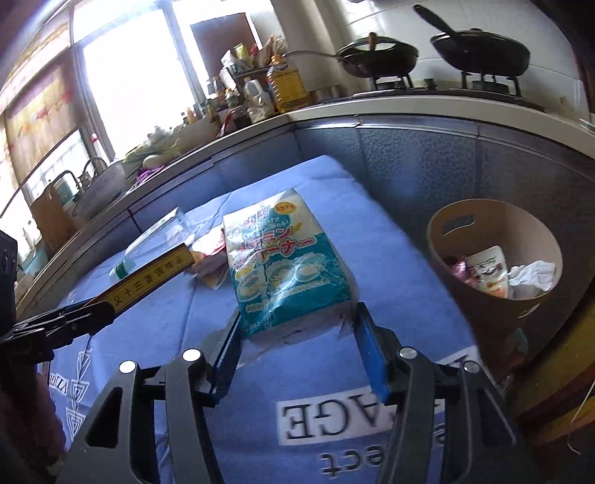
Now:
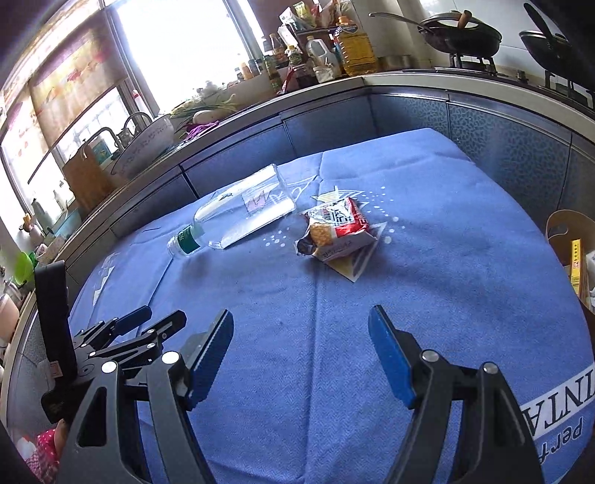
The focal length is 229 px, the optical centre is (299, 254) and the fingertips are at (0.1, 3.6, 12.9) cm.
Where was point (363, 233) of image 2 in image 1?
[219, 253]
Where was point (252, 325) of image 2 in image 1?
[152, 327]
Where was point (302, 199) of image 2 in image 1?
[200, 233]
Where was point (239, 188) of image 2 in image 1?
[152, 229]
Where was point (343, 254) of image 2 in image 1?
[209, 270]
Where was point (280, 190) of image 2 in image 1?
[190, 227]
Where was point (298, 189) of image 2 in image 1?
[200, 226]
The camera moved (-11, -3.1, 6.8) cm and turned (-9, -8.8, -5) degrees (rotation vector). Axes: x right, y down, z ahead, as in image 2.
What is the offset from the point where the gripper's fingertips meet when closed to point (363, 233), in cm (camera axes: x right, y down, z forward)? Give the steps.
Same point in image 1: (219, 253)
Lens distortion: small
Corrected for the turn = (219, 253) rotated by (9, 8.8, 5) degrees = (258, 212)
Parallax in x = 258 − 363 = -105 px
Pixels from centre = 258 − 299 = -41 px
Depth = (focal length × move right − pixels from centre × move ahead) ÷ parallax = (229 × (-11) − (-41) × 6.8) ÷ (-105) = (-2519 − (-278.8)) ÷ (-105) = -2240.2 ÷ (-105) = 21.3 cm
Right of the camera ≈ 6.2 cm
Down from the camera ≈ -2.0 cm
Offset = (right, down, depth) − fingertips = (6.2, -2.0, 21.3) − (0.1, 3.6, 12.9) = (6.1, -5.6, 8.4) cm
Would the fingertips close on that exact spot? no
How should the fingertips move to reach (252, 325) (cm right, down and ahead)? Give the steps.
Same point in image 1: (152, 327)
Lens distortion: too large to triangulate
Estimated depth ≈ 21.2 cm
Right of the camera ≈ -4.6 cm
Down from the camera ≈ 6.9 cm
Offset = (right, down, depth) − fingertips = (-4.6, 6.9, 21.2) − (0.1, 3.6, 12.9) = (-4.7, 3.3, 8.3) cm
Would the fingertips close on that exact spot? no
